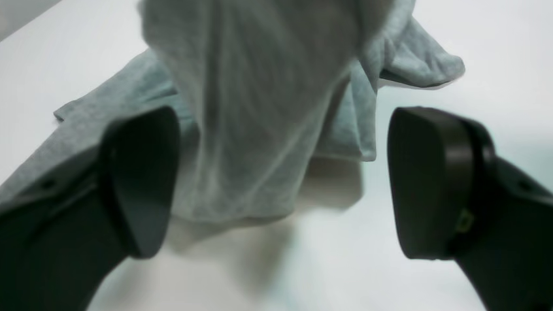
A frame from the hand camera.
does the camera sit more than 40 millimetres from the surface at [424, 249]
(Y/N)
Y

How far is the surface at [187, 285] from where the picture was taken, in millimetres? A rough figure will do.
201 millimetres

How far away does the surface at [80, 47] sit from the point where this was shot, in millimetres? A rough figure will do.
371 millimetres

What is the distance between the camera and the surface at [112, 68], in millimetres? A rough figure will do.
339 millimetres

